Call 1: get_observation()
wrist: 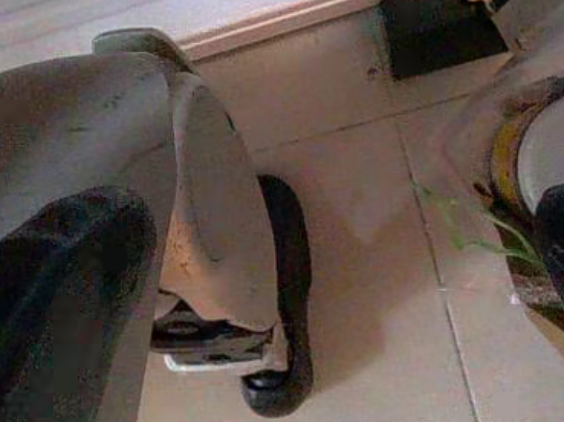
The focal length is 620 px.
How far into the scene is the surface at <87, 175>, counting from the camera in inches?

5.4 inches

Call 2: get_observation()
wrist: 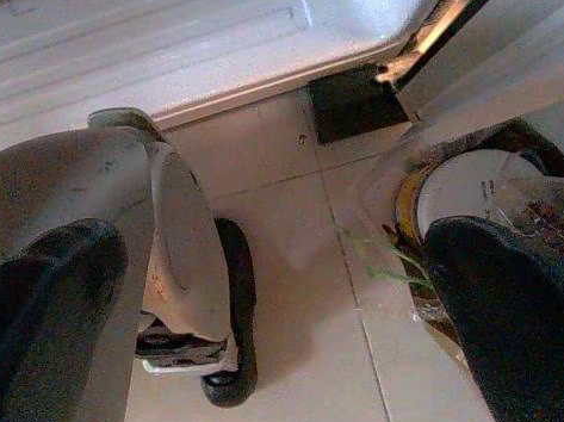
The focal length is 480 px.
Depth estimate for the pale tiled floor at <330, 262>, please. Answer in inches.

22.4 inches

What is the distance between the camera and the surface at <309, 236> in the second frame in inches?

22.4 inches

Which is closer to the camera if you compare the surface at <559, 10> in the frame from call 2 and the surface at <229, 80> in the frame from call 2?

the surface at <559, 10> in the frame from call 2

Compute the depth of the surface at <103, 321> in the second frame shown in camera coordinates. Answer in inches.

3.8 inches

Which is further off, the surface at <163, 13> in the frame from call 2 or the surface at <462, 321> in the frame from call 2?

the surface at <163, 13> in the frame from call 2

